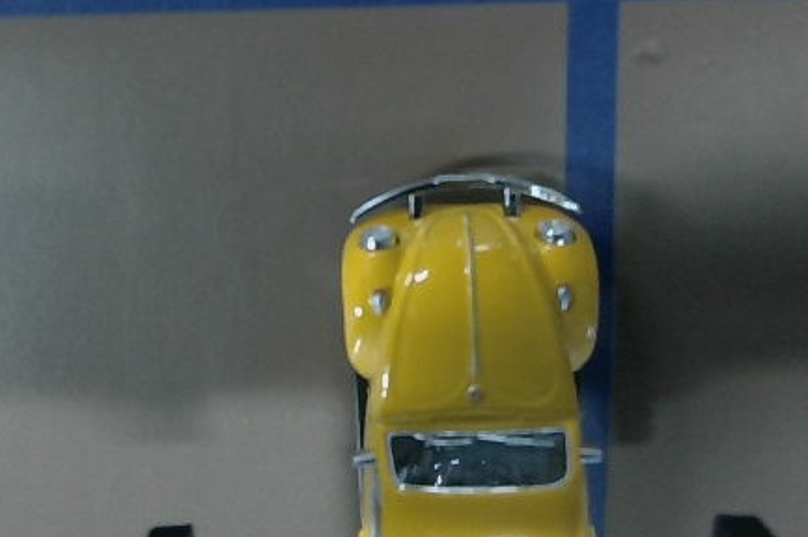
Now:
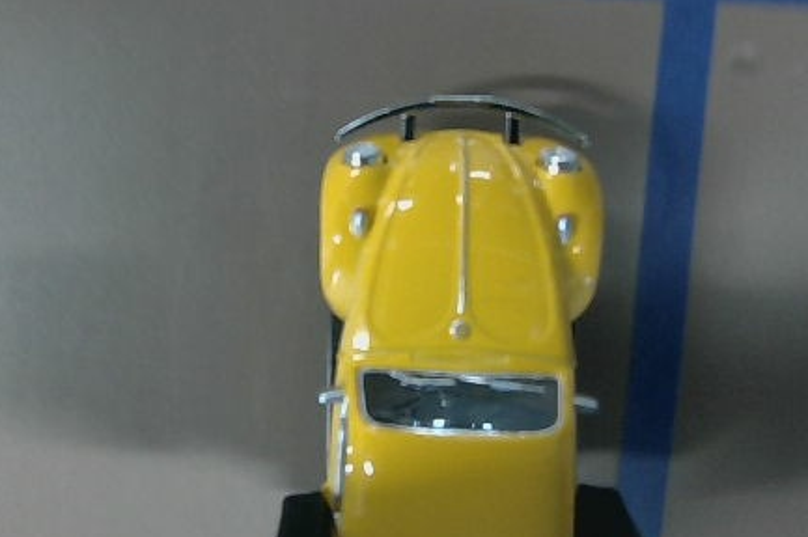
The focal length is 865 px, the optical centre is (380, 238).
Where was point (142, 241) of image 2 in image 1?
[93, 273]
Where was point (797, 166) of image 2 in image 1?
[707, 151]
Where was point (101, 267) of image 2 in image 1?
[57, 300]
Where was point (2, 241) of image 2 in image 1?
out of view
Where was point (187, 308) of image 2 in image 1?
[142, 332]
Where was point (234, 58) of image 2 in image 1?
[162, 92]
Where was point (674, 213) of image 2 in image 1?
[594, 204]
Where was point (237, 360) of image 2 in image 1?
[195, 376]
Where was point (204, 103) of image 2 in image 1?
[137, 137]
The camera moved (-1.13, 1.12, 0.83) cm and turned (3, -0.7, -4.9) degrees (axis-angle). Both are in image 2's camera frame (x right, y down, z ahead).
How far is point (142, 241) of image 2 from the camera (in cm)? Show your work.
Same point in image 1: (93, 273)
Lens distortion: small
Corrected for the turn = (93, 273) rotated by (-3, 0.7, 4.9) degrees = (100, 294)
Shift in y = 294 - 241 = 53 px
Pixels from centre = 294 - 238 = 56 px
Depth = (focal length * move down - pixels from centre * move ahead) / shift = (865 * 1.12 - 56 * 0.83) / 53 = (968.8 - 46.48) / 53 = 922.32 / 53 = 17.4 cm
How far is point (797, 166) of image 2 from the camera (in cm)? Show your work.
Same point in image 1: (707, 151)
Lens distortion: small
Corrected for the turn = (707, 151) rotated by (-3, 0.7, 4.9) degrees = (722, 225)
Shift in x = 722 - 797 = -75 px
Pixels from centre = 722 - 380 = 342 px
Depth = (focal length * move right - pixels from centre * move ahead) / shift = (865 * (-1.13) - 342 * 0.83) / (-75) = (-977.45 - 283.86) / (-75) = -1261.31 / (-75) = 16.8 cm
